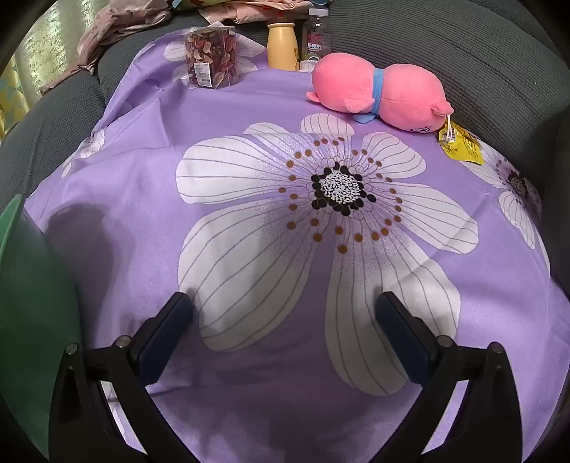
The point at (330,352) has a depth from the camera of 3.5 in.
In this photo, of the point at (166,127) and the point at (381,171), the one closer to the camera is the point at (381,171).
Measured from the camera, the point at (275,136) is 6.6 in away.
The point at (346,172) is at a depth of 6.4 in.
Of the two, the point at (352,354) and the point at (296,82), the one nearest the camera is the point at (352,354).
